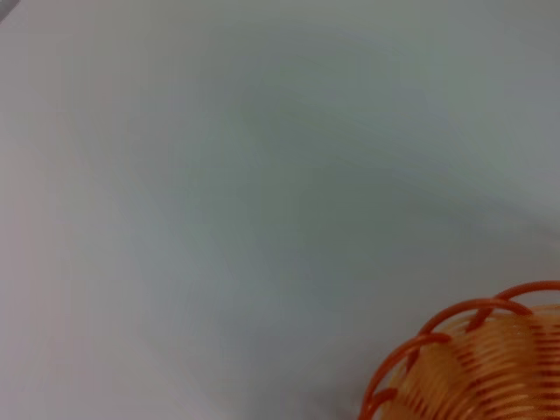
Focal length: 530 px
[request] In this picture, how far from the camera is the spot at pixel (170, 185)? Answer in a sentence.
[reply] By my estimate, the spot at pixel (170, 185) is 0.263 m from the camera.
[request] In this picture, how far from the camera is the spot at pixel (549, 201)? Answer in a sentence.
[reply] By my estimate, the spot at pixel (549, 201) is 0.243 m from the camera.
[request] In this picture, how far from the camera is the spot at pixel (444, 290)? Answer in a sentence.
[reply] By my estimate, the spot at pixel (444, 290) is 0.232 m from the camera.
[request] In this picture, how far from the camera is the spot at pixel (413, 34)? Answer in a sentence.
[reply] By my estimate, the spot at pixel (413, 34) is 0.284 m from the camera.
